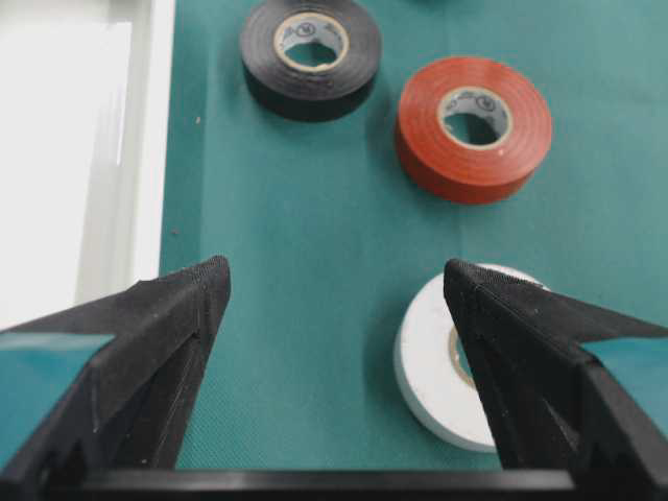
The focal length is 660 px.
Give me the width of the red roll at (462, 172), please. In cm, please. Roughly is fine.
roughly 7 cm
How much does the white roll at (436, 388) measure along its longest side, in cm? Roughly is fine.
Roughly 6 cm at its longest.
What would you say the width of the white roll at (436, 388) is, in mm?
Probably around 26 mm.
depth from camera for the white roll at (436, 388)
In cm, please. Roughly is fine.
Roughly 26 cm.
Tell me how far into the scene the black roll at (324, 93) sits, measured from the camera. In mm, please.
Around 318 mm.
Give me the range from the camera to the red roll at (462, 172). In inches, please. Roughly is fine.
Roughly 12 in.
